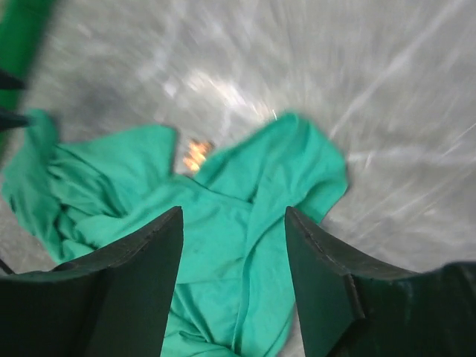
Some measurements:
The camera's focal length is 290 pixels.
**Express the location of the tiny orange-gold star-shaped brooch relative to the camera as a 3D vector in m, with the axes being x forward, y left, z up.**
(0.369, 0.057, 0.035)

